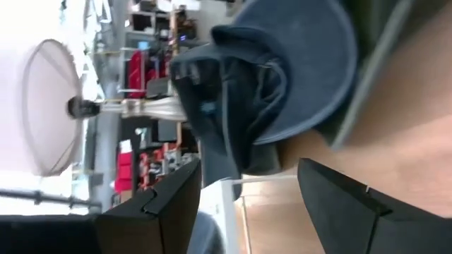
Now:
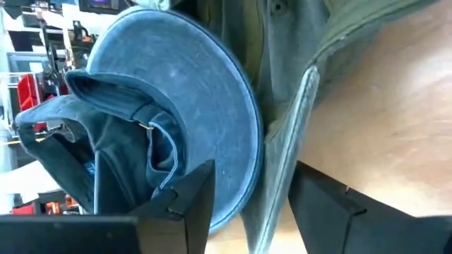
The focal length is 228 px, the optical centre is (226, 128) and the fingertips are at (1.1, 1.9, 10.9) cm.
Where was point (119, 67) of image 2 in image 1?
[253, 22]
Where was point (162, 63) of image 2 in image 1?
[287, 19]
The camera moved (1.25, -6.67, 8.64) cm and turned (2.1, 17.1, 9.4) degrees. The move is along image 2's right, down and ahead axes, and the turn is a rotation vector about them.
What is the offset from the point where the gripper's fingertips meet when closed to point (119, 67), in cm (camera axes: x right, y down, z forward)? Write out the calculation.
Same point in image 1: (253, 22)
Lens distortion: small
Without the rotation = (253, 22) rotated by (-2.1, -17.1, -9.4) degrees = (168, 33)
Disparity in x = 168 - 119 = 49 px
Pixels from centre = 168 - 226 = -58 px
Depth = (focal length × move right - pixels from centre × move ahead) / disparity = (228 × 1.25 - (-58) × 8.64) / 49 = (285 - (-501.12)) / 49 = 786.12 / 49 = 16.0 cm
Right of the camera ≈ -7.6 cm
Down from the camera ≈ -4.4 cm
From the fingertips = (right, down, depth) - fingertips = (-7.6, -4.4, 16.0) - (1.1, 1.9, 10.9) = (-8.7, -6.3, 5.1) cm
If I closed now, would that point be between the fingertips? no
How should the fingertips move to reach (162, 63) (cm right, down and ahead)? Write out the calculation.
Same point in image 1: (287, 19)
Lens distortion: small
Without the rotation = (287, 19) rotated by (-2.1, -17.1, -9.4) degrees = (200, 29)
Disparity in x = 200 - 162 = 38 px
Pixels from centre = 200 - 226 = -26 px
Depth = (focal length × move right - pixels from centre × move ahead) / disparity = (228 × 1.25 - (-26) × 8.64) / 38 = (285 - (-224.64)) / 38 = 509.64 / 38 = 13.4 cm
Right of the camera = (x - centre x) × depth / focal length = (162 - 226) × 13.4 / 228 = -3.8 cm
Down from the camera = (y - centre y) × depth / focal length = (63 - 128) × 13.4 / 228 = -3.8 cm
From the fingertips = (right, down, depth) - fingertips = (-3.8, -3.8, 13.4) - (1.1, 1.9, 10.9) = (-4.9, -5.7, 2.5) cm
If I closed now, would that point be between the fingertips? no
